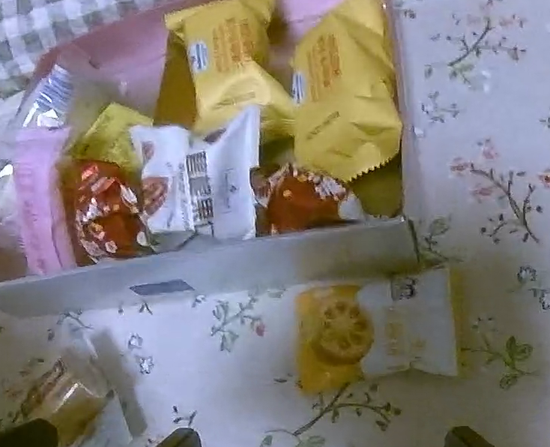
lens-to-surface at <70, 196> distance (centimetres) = 28
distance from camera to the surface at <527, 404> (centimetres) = 20
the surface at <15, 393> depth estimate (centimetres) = 30
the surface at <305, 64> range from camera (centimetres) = 28
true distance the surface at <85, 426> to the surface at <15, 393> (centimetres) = 8
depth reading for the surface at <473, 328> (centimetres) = 23
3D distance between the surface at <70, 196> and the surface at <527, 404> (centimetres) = 24
